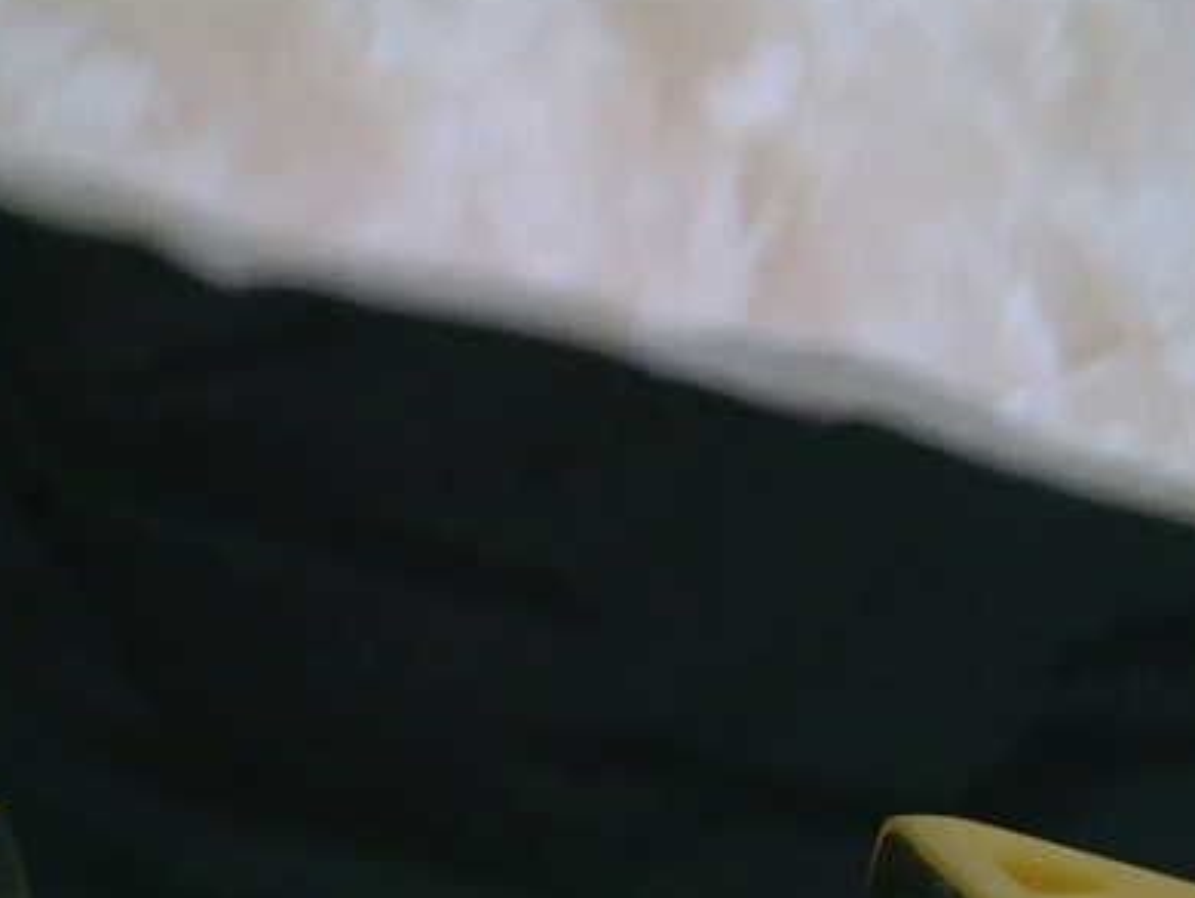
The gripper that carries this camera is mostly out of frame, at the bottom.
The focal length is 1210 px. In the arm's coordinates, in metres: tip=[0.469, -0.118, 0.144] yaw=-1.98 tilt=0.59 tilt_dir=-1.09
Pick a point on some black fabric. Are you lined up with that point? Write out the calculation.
Black fabric: at (442, 697)
Spot straight below the gripper: (166, 625)
Gap right in the image ≈ 0.049 m
Gap up in the image ≈ -0.016 m
Image right, in the arm's axes = (cos(yaw), sin(yaw)) = (cos(-1.98), sin(-1.98)) = (-0.398, -0.917)
Image up, in the arm's axes = (-sin(yaw), cos(yaw)) = (0.917, -0.398)
Move = gap right × image right + gap up × image up = 0.049 × (-0.398, -0.917) + (-0.016) × (0.917, -0.398) = (-0.034, -0.039) m
Goal = tip + move = (0.469, -0.118) + (-0.034, -0.039) = (0.435, -0.157) m
Distance to move = √((-0.034)² + (-0.039)²) = 0.052 m
Lined up (within 0.02 m)? 0.052 ≥ 0.02, so no
